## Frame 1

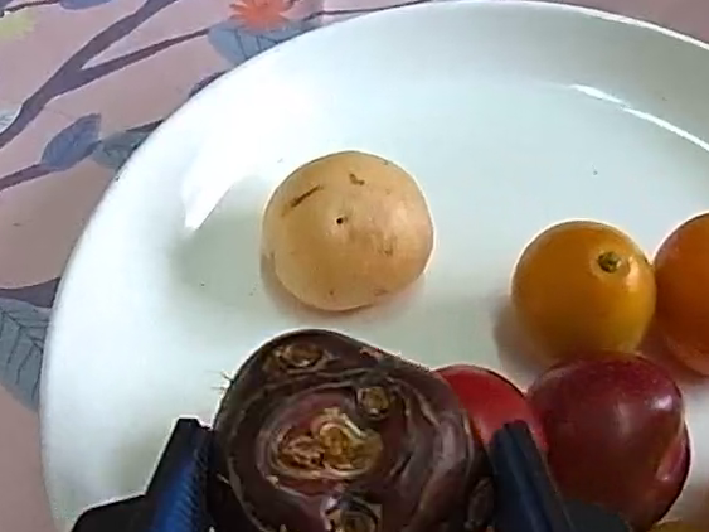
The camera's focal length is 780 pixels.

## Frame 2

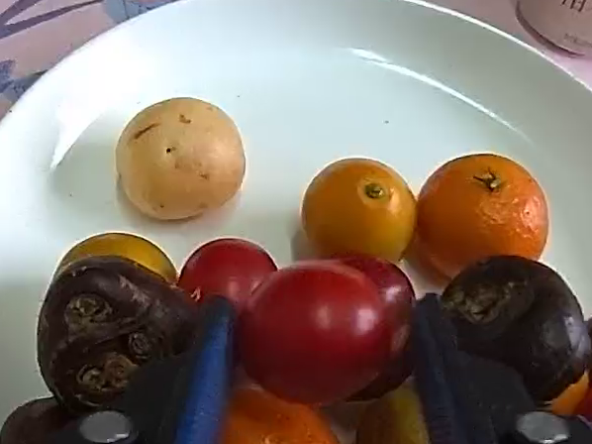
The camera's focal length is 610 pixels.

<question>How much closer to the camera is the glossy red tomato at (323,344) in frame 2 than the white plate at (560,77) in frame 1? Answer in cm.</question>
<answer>14.3 centimeters</answer>
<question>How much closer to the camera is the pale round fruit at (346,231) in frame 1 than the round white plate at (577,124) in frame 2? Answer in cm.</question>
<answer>5.5 centimeters</answer>
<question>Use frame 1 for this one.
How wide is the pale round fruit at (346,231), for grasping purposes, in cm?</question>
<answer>about 4.3 centimeters</answer>
